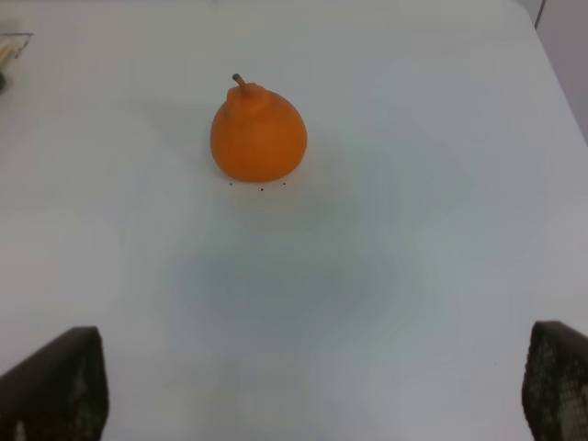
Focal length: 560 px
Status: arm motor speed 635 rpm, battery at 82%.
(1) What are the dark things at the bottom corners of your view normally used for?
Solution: Gripping and holding objects.
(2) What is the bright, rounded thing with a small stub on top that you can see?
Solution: It is an orange citrus fruit with a short stem.
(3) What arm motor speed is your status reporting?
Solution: 635 rpm
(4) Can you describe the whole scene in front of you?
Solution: I see a mostly bare, smooth white surface with a single orange citrus fruit resting on it towards the top. My two dark gripper fingers show at the lower left and lower right corners. Part of something dark is just visible at the upper left edge.
(5) Does the orange seen at (258, 135) lie beyond 30 cm of the camera? Yes or no?
Solution: yes
